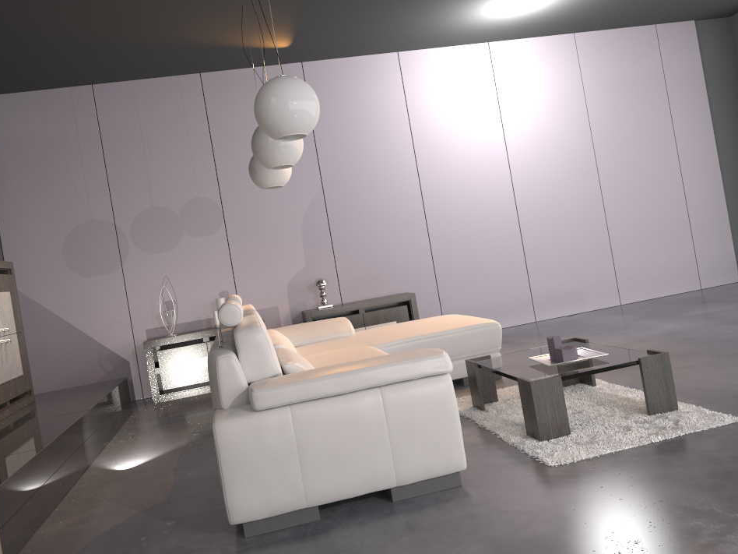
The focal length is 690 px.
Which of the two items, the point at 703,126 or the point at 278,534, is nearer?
the point at 278,534

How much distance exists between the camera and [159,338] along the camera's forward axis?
6.24m

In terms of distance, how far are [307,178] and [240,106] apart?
958 millimetres

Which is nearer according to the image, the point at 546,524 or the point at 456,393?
the point at 546,524

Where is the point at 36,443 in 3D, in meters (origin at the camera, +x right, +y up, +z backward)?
(-1.68, -0.84, -3.53)

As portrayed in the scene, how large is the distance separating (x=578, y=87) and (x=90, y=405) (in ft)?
18.9

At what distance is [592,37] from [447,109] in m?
1.88

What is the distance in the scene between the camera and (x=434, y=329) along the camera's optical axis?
4.62 meters

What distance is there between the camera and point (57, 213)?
21.0 feet

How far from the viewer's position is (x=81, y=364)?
21.1 ft

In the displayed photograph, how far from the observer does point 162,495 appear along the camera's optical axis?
331 centimetres

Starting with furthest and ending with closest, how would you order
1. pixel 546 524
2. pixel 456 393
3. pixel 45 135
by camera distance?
pixel 45 135
pixel 456 393
pixel 546 524

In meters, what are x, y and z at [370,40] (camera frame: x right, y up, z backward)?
(0.02, 2.26, -6.52)

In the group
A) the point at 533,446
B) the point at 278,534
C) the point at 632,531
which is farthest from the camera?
the point at 533,446

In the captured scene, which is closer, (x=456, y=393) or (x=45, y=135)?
(x=456, y=393)

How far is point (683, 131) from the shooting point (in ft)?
25.0

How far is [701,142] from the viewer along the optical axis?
25.1 feet

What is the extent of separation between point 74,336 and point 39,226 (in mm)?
1062

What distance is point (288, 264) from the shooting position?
22.3 ft

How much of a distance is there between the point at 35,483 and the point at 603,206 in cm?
613

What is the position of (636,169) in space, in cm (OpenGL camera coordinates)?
(294, 118, -751)

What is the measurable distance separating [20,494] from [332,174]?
4.50 metres

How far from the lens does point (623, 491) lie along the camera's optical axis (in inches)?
94.8
